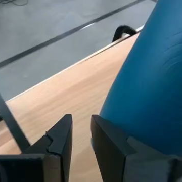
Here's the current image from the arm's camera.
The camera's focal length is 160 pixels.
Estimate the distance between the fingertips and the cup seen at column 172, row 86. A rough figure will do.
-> 2 inches
